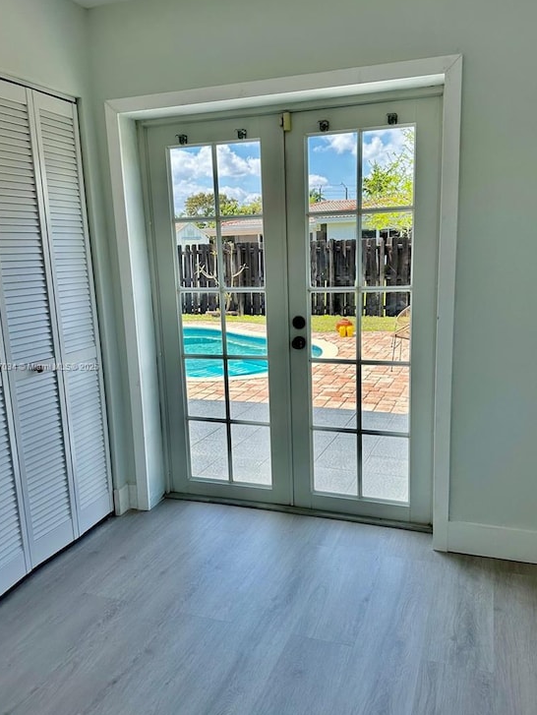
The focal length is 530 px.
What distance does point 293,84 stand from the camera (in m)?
2.30

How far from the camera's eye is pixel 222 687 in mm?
1719

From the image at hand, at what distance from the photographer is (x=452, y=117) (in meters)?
2.12

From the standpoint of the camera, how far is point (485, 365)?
2246 millimetres

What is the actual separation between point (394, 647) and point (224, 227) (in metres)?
2.02

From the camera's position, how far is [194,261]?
2811 mm

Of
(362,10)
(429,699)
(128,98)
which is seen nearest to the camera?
(429,699)

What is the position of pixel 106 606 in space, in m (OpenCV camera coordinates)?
(-0.65, 1.01, 2.15)

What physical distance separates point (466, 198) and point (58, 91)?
187cm

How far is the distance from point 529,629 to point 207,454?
1.77 metres

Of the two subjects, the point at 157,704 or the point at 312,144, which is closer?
the point at 157,704

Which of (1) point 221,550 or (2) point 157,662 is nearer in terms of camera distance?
(2) point 157,662

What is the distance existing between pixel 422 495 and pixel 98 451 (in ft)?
5.45

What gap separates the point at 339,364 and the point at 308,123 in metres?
1.15

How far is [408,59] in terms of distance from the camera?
2.14 metres

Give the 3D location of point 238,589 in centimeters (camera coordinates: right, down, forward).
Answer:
(-13, 98, 222)

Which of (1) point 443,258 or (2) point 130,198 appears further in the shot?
(2) point 130,198

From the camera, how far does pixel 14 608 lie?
7.10 feet

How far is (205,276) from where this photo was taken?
110 inches

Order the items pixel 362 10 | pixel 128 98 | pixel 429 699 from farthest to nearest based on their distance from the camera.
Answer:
1. pixel 128 98
2. pixel 362 10
3. pixel 429 699

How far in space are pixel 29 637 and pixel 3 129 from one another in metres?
1.99

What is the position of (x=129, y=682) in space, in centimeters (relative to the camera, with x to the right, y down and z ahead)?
(-46, 108, 176)

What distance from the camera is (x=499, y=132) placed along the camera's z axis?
6.83 ft
